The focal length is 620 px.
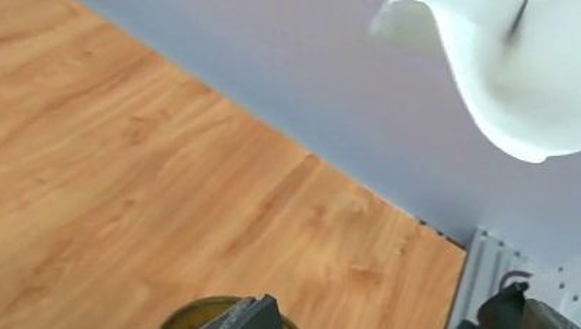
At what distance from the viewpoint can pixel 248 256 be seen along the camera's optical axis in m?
0.69

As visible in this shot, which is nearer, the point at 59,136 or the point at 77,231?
the point at 77,231

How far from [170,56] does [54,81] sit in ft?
0.77

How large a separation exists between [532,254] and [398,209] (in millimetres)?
230

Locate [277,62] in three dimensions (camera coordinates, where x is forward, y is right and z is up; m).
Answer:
(0.925, -0.014, 0.142)

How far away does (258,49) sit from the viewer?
0.93 m

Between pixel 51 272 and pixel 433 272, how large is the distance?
0.45 m

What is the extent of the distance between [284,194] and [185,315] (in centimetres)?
40.8

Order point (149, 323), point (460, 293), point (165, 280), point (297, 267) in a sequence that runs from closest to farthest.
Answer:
point (149, 323) → point (165, 280) → point (297, 267) → point (460, 293)

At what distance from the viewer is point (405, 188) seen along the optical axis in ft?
3.06

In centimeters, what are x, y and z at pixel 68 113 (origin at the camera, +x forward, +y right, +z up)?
(75.0, -24.0, 5.3)

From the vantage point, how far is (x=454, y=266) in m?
0.82

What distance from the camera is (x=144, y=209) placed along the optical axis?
0.68m

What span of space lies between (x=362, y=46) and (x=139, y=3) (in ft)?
1.10

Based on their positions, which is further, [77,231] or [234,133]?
[234,133]

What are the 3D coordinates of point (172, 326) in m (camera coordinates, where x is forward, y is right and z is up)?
(0.381, -0.070, -0.098)

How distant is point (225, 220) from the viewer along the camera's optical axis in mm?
717

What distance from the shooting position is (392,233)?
0.82 metres

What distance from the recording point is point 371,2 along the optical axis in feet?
2.73

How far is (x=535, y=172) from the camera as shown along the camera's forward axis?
2.764 ft

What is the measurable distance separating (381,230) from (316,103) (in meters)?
0.22

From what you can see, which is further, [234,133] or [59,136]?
[234,133]

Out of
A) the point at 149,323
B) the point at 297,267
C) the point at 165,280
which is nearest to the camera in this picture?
the point at 149,323
